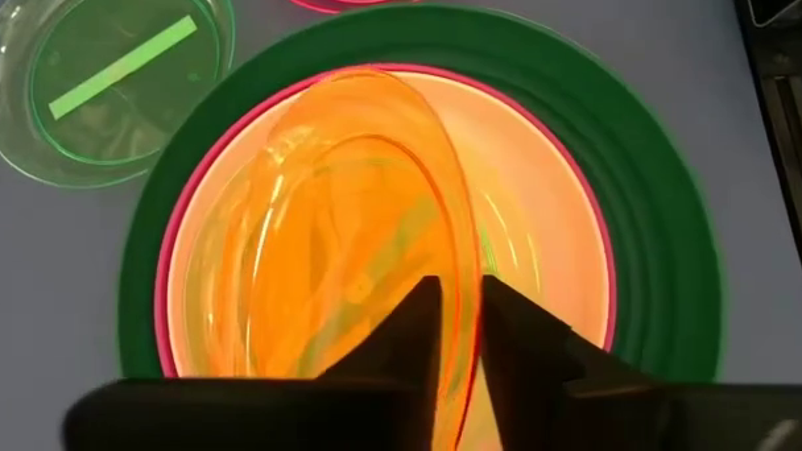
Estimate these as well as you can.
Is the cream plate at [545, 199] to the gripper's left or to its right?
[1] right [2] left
1

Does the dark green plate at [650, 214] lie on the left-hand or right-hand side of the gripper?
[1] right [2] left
1

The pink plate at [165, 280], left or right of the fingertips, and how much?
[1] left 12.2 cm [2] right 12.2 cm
1

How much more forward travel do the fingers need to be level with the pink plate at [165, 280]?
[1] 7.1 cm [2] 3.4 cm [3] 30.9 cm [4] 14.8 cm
1

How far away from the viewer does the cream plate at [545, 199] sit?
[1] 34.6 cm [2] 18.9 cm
2

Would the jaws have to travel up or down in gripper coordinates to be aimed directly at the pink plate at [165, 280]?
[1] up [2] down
2

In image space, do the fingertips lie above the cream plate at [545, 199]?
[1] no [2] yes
1

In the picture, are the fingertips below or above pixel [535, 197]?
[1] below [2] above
1

